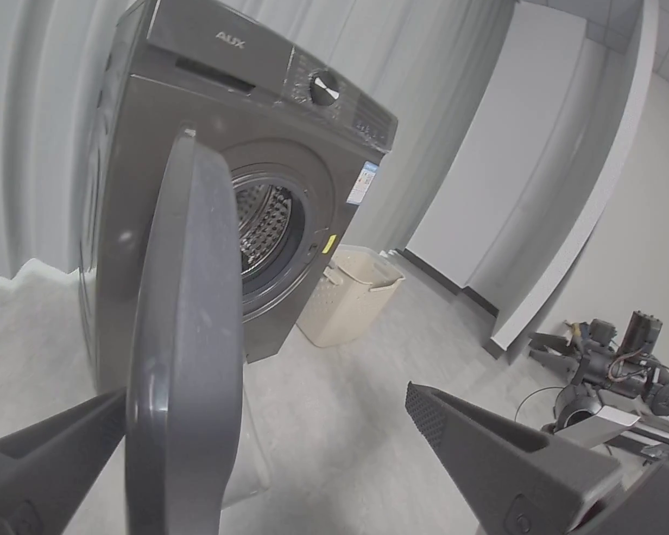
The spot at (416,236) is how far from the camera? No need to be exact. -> I'd say 2927 mm.
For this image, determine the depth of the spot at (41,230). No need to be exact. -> Maybe 571 mm.
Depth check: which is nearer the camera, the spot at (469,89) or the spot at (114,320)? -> Looks like the spot at (114,320).
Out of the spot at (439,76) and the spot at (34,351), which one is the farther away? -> The spot at (439,76) is more distant.
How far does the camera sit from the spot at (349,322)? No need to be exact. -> Roughly 1141 mm.
